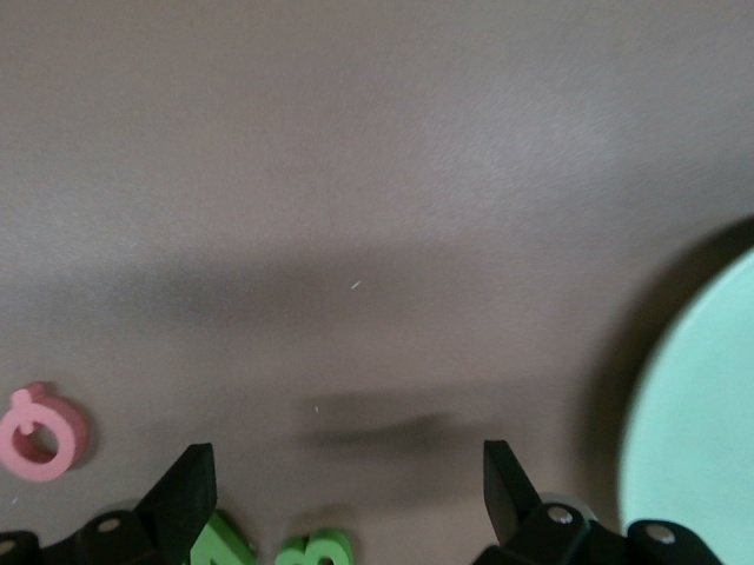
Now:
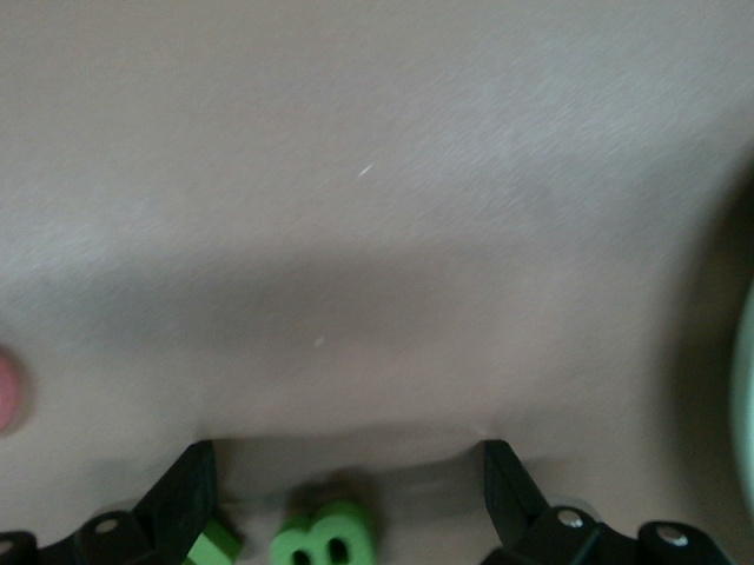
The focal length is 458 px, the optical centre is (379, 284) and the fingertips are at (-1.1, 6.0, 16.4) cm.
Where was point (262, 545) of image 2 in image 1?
[270, 560]
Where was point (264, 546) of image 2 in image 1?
[271, 561]
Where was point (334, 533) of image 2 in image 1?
[323, 554]
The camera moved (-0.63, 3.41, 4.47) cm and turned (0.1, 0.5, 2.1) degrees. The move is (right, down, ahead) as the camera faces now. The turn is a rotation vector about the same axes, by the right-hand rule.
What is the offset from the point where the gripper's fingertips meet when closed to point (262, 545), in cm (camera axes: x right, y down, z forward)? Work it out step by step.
Same point in image 1: (270, 560)
Lens distortion: small
Corrected for the turn = (270, 560) rotated by (-0.1, -0.5, -2.1) degrees = (276, 566)
Disparity in y = 566 - 545 = 21 px
Pixels from centre = 566 - 284 = 282 px
Depth = (focal length * move down - pixels from centre * move ahead) / disparity = (458 * 3.41 - 282 * 4.47) / 21 = (1561.78 - 1260.54) / 21 = 301.24 / 21 = 14.3 cm
Right of the camera ~ -3.7 cm
Down from the camera ~ 8.3 cm
From the fingertips = (right, down, depth) - fingertips = (-3.7, 8.3, 14.3) - (-1.1, 6.0, 16.4) = (-2.6, 2.3, -2.1) cm
Between the fingers? no
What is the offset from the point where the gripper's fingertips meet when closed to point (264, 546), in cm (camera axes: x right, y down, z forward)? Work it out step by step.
Same point in image 1: (271, 561)
Lens distortion: small
Corrected for the turn = (271, 561) rotated by (-0.1, -0.5, -2.1) degrees = (277, 567)
Disparity in y = 567 - 546 = 21 px
Pixels from centre = 567 - 284 = 283 px
Depth = (focal length * move down - pixels from centre * move ahead) / disparity = (458 * 3.41 - 283 * 4.47) / 21 = (1561.78 - 1265.01) / 21 = 296.77 / 21 = 14.1 cm
Right of the camera = (x - centre x) * depth / focal length = (264 - 379) * 14.1 / 458 = -3.5 cm
Down from the camera = (y - centre y) * depth / focal length = (546 - 284) * 14.1 / 458 = 8.1 cm
From the fingertips = (right, down, depth) - fingertips = (-3.5, 8.1, 14.1) - (-1.1, 6.0, 16.4) = (-2.4, 2.1, -2.3) cm
Between the fingers? maybe
